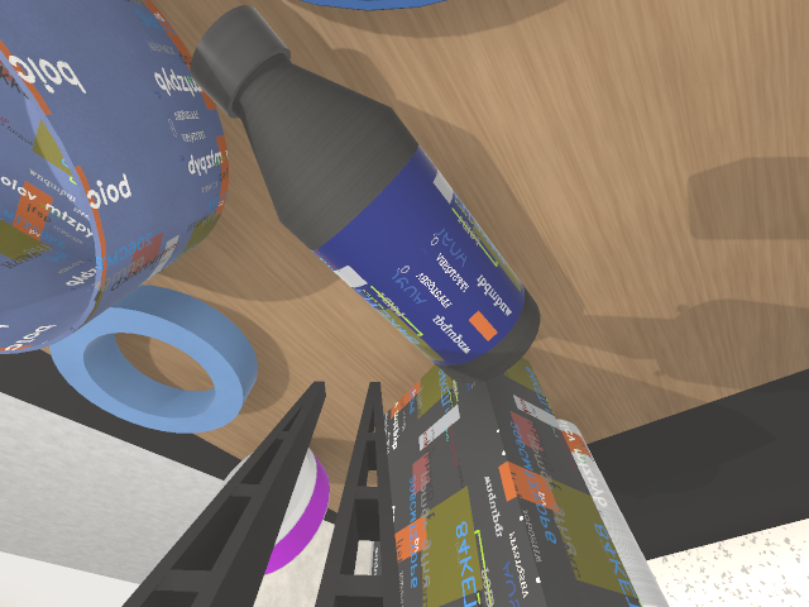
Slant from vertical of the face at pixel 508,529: 0 degrees
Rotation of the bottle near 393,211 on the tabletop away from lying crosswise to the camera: 49 degrees
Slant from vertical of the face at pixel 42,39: 0 degrees
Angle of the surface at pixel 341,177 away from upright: 75 degrees
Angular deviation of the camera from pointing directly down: 33 degrees
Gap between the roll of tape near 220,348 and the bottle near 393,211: 9.7 cm
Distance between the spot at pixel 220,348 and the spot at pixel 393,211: 14.5 cm
